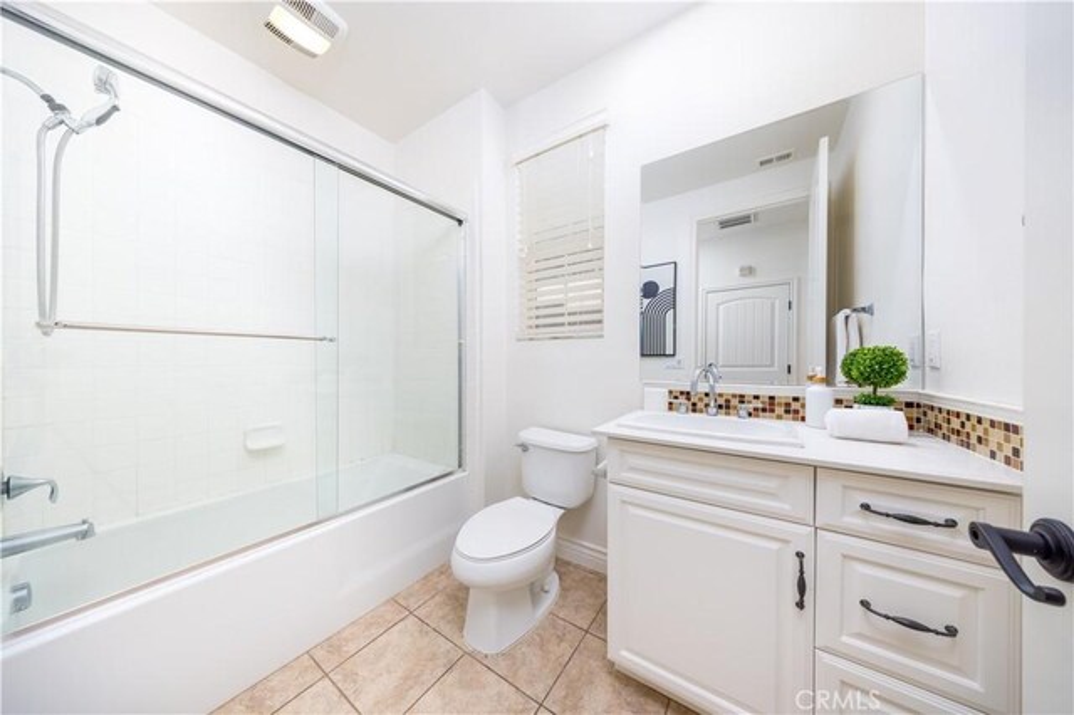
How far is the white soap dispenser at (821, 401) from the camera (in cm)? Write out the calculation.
Opposite edges: (820, 367), (813, 427)
True span ≈ 20.2 cm
Span in pixels = √((820 − 813)² + (427 − 367)²) = 60 px
Focal length ≈ 350 px
Distance = focal length × true span / span in pixels = 350 × 20.2 / 60 = 117.8 cm
